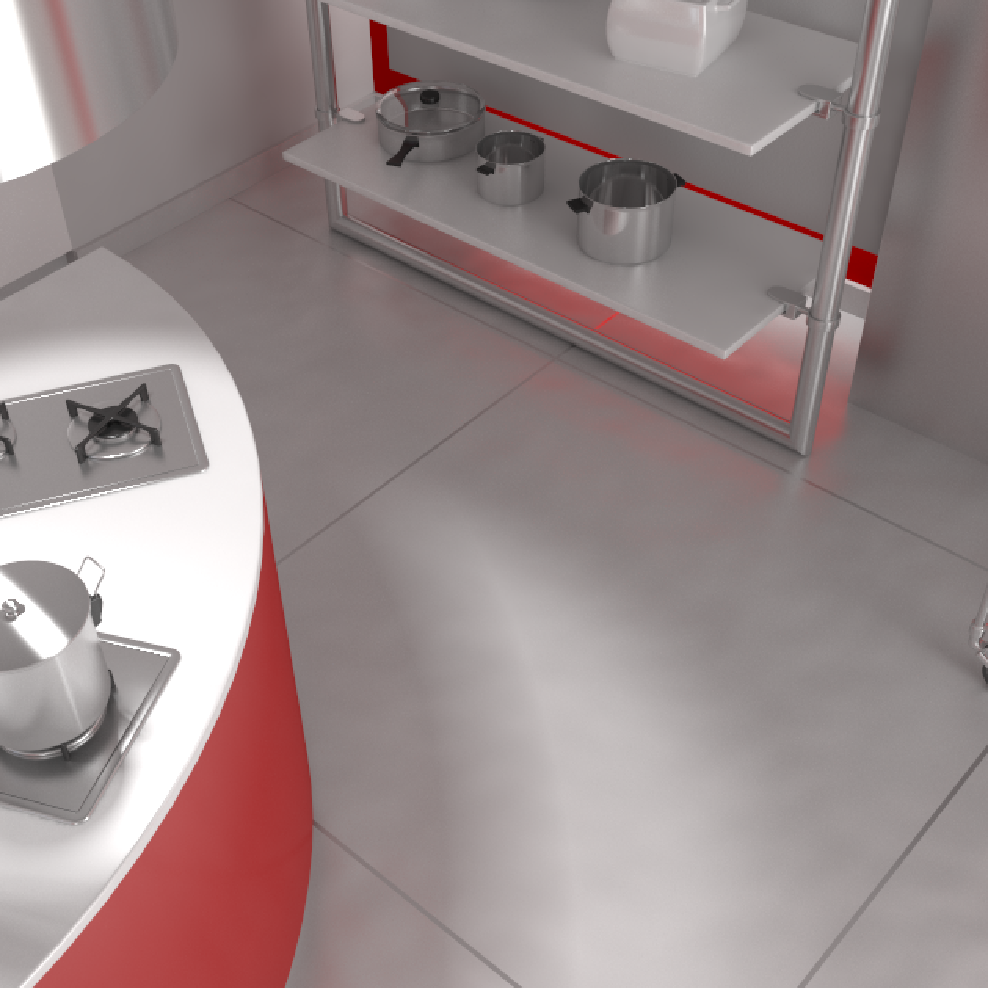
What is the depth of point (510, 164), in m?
3.602
